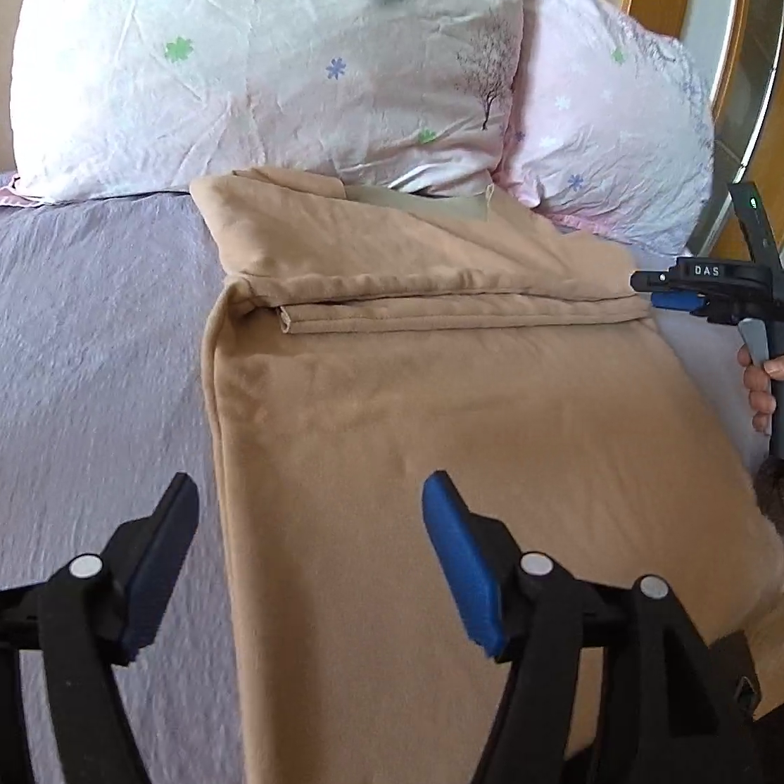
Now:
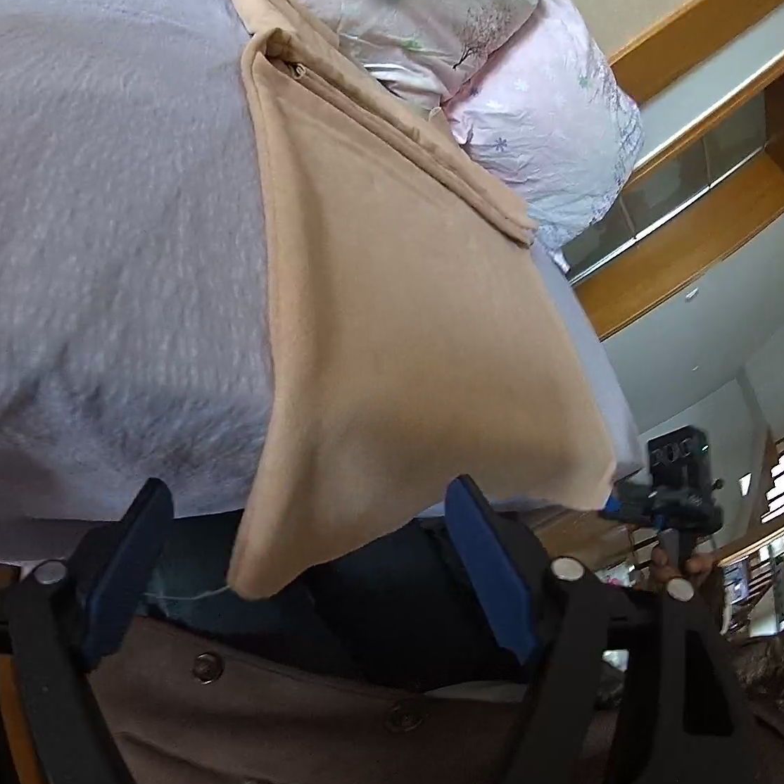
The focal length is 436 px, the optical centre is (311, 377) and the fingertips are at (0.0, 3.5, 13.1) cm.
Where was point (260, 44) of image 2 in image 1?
[220, 321]
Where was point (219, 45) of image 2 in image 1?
[183, 340]
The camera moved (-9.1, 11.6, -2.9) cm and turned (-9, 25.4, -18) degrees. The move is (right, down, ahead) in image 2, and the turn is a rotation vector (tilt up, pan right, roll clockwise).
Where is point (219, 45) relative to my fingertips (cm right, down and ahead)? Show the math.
In image 1: (183, 340)
Lens distortion: too large to triangulate
Depth by eye ≈ 20.7 cm
Right of the camera ≈ -5.7 cm
Down from the camera ≈ -20.5 cm
From the fingertips = (right, down, depth) - fingertips = (-5.7, -20.5, 20.7) - (0.0, 3.5, 13.1) = (-5.7, -24.0, 7.6) cm
Between the fingers? no
